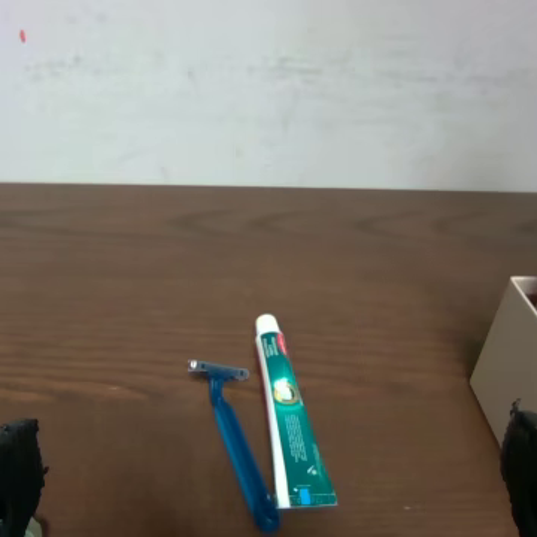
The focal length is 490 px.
1. Judging by the photo, is the teal Colgate toothpaste tube seen at (305, 485) more to the left or more to the right than the blue razor seen at (221, 373)?
right
2. Is the gripper's fingertip position past the blue razor seen at (221, 373) after moving 30 centimetres forward?
yes
3. Would the fingertips end up short of the teal Colgate toothpaste tube seen at (305, 485) if the gripper moved forward exactly 30 centimetres?
no
4. Compared to the blue razor seen at (221, 373), is the teal Colgate toothpaste tube seen at (305, 485) down or up on screen?
down
